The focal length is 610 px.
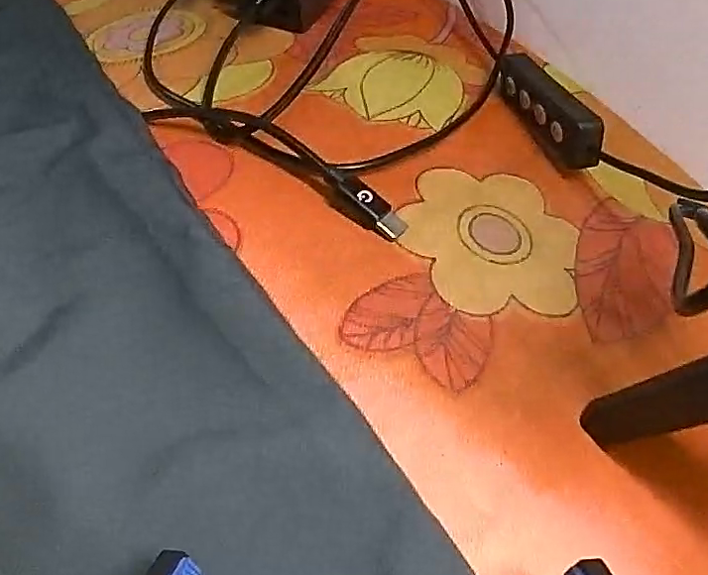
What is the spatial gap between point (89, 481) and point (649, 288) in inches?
6.96

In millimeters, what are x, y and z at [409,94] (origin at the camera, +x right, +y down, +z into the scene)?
(22, -80, 245)

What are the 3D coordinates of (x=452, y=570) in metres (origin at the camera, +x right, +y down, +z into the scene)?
(0.022, 0.062, 0.125)

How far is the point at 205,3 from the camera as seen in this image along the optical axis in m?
0.292

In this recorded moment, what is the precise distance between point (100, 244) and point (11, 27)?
0.660 ft

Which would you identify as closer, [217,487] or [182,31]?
[217,487]

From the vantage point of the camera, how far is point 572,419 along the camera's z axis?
0.157 meters

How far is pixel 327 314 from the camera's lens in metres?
0.174

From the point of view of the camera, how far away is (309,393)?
0.148m

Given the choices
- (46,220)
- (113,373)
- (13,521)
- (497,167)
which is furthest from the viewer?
(497,167)

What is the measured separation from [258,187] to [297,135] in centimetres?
3.2

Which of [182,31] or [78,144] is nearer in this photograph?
[78,144]

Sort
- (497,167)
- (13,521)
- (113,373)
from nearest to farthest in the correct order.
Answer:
(13,521)
(113,373)
(497,167)

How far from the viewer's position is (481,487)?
0.143 meters

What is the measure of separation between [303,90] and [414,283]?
106mm

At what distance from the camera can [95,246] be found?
0.564ft

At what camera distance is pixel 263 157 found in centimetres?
21.3

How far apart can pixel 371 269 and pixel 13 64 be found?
0.206 m

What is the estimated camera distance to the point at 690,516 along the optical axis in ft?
0.464

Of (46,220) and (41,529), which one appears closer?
(41,529)

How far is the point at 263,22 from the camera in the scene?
10.89 inches

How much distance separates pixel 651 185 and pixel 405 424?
0.488ft

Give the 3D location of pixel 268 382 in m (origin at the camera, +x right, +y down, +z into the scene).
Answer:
(-0.021, 0.023, 0.149)
